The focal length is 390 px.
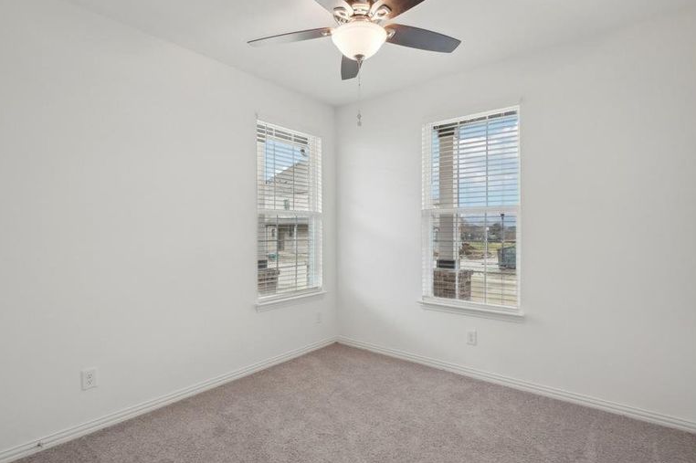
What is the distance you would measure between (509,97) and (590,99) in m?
0.56

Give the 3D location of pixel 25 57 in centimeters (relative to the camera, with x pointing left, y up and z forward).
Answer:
(177, 95, 212)

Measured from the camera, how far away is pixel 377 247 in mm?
3866

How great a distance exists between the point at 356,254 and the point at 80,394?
250cm

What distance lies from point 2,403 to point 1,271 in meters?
0.69

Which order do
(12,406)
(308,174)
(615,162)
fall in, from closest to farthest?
1. (12,406)
2. (615,162)
3. (308,174)

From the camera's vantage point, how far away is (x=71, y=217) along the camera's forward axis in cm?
229

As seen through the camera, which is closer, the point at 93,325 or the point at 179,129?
the point at 93,325

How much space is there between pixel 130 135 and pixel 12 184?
2.34 ft

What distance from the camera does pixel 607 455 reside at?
2.13 m

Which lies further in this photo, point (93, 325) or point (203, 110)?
point (203, 110)

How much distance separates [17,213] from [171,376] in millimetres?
1430

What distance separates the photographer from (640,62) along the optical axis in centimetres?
250

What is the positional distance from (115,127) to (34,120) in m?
0.42

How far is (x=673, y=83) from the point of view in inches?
94.1

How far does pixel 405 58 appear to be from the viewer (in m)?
3.01

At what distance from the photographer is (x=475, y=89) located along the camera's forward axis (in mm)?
3214

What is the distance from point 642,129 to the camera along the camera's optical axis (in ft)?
8.17

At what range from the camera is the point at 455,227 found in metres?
3.39

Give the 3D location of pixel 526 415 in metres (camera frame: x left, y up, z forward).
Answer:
(-1.17, -1.20, 2.59)

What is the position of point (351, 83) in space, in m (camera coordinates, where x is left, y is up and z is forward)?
(-0.03, 1.33, 3.52)

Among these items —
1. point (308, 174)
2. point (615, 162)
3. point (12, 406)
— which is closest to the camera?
point (12, 406)
